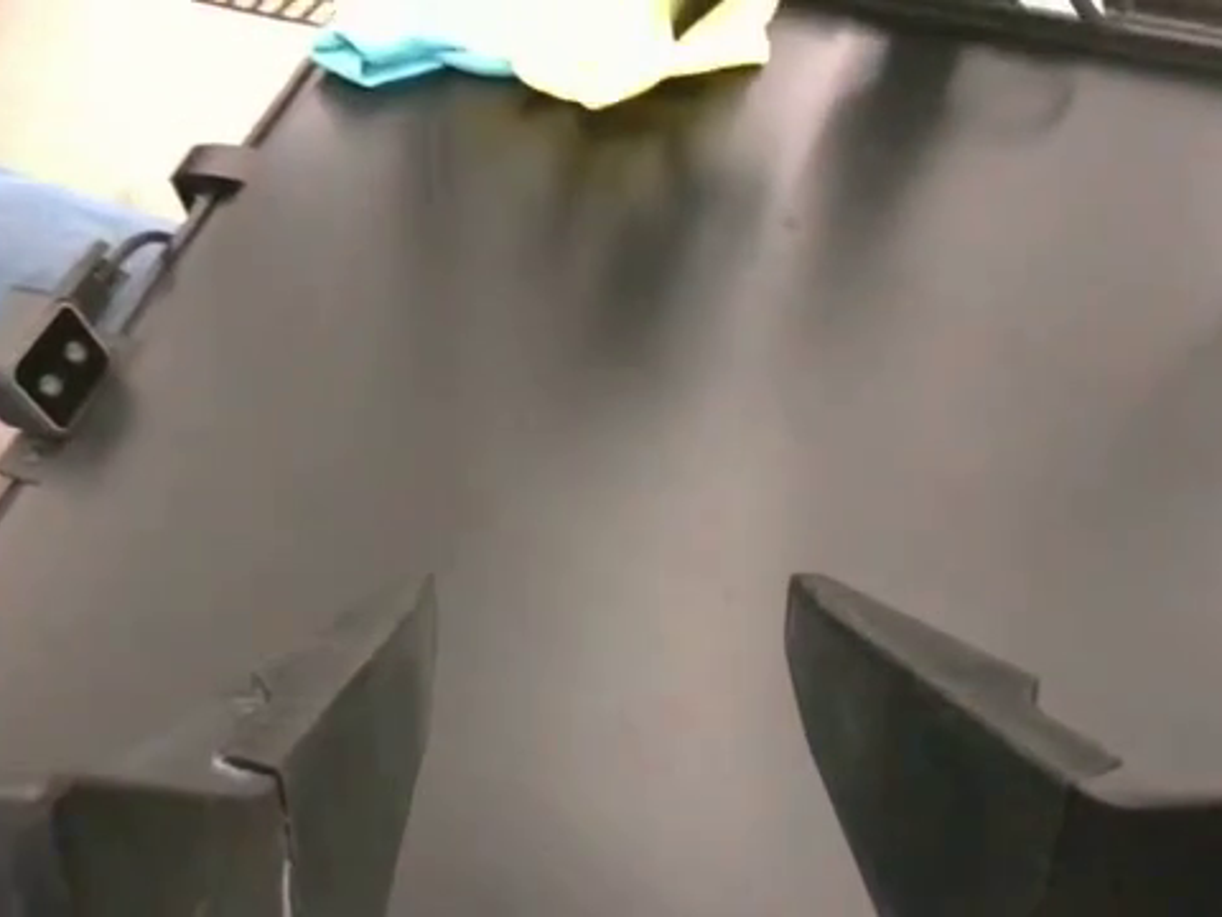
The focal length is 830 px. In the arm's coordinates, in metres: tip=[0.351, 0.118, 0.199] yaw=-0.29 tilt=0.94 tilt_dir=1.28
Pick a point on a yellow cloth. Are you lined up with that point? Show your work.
Yellow cloth: at (596, 49)
Going straight down, the gripper lands at: (577, 845)
Offset right in the picture ≈ 0.017 m
Offset up in the picture ≈ 0.376 m
Picture right, in the arm's axes = (cos(yaw), sin(yaw)) = (cos(-0.29), sin(-0.29)) = (0.958, -0.286)
Picture up, in the arm's axes = (-sin(yaw), cos(yaw)) = (0.286, 0.958)
Move = offset right * picture right + offset up * picture up = 0.017 * (0.958, -0.286) + 0.376 * (0.286, 0.958) = (0.124, 0.355) m
New position = tip + move = (0.351, 0.118) + (0.124, 0.355) = (0.475, 0.473) m
Distance to move = sqrt(0.124^2 + 0.355^2) = 0.376 m
Lined up (within 0.02 m)? 0.376 >= 0.02, so no
